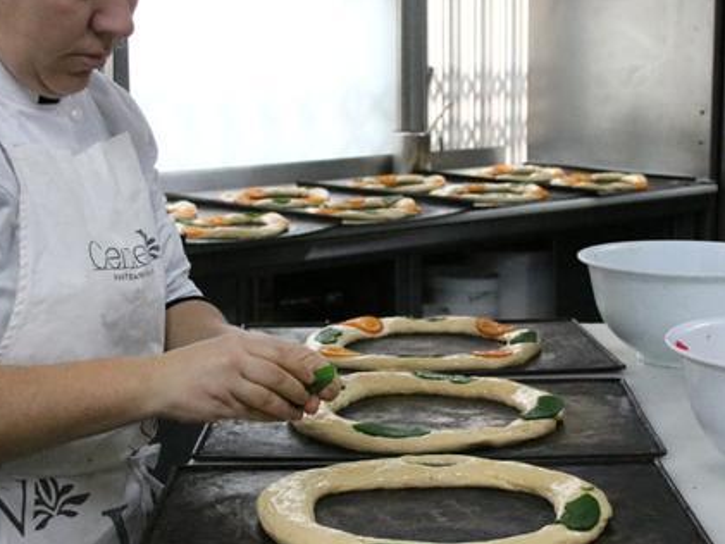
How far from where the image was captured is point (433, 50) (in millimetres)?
4769

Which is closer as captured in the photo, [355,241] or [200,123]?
[355,241]

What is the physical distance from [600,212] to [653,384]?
6.86 feet

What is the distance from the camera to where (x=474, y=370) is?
202cm

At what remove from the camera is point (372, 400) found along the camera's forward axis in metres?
1.91

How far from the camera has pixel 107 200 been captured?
1.65 metres

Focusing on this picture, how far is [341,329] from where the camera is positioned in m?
2.22

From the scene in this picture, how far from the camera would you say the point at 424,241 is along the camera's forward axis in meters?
3.58

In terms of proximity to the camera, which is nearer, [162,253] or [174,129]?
[162,253]

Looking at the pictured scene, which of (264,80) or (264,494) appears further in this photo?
(264,80)

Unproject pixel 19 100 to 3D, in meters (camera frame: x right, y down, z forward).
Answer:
(-0.41, -0.21, 1.60)

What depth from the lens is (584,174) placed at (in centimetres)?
462

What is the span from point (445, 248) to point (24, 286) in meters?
2.23

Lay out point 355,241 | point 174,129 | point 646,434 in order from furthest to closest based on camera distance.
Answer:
point 174,129 → point 355,241 → point 646,434

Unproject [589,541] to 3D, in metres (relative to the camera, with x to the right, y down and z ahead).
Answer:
(0.24, 0.28, 1.34)

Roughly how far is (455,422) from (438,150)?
3.14 metres

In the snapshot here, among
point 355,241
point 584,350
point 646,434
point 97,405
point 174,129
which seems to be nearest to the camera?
point 97,405

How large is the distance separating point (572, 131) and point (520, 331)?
2939 millimetres

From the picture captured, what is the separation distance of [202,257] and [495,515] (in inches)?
68.3

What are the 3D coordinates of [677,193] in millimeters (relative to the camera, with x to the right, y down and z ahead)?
(1061, -264, 4315)

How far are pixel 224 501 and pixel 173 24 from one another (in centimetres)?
282

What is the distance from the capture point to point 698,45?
15.0 ft

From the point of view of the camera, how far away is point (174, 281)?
6.63 feet
